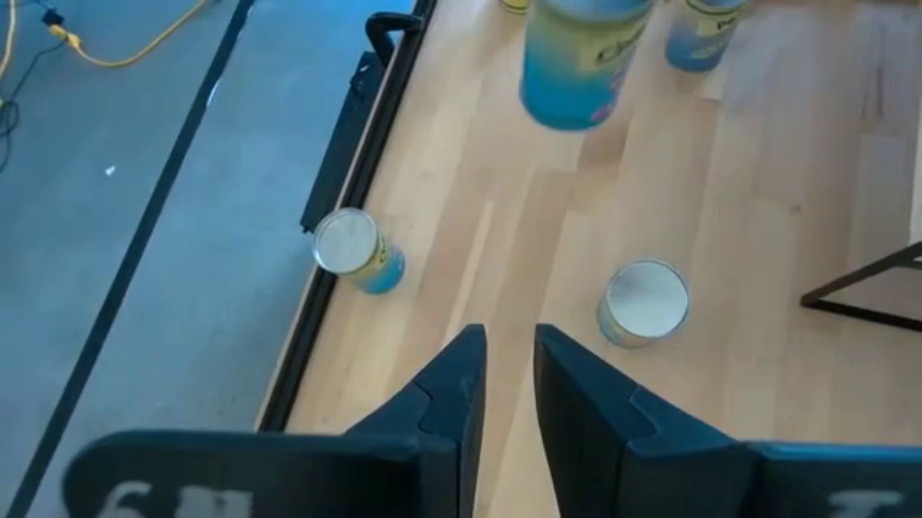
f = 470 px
- Consider two statements: the blue-labelled can near [356, 253] is to the right of the white-topped can near [641, 311], and the blue-labelled can near [356, 253] is to the left of the white-topped can near [641, 311]. Which statement fails, the second claim or the first claim? Return JSON.
- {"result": "the first claim"}
- If the photo were cut vertically halfway between the white-topped can near [641, 311] and the blue-labelled can near [356, 253], would the white-topped can near [641, 311] be on the right or left piece? Return JSON.
- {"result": "right"}
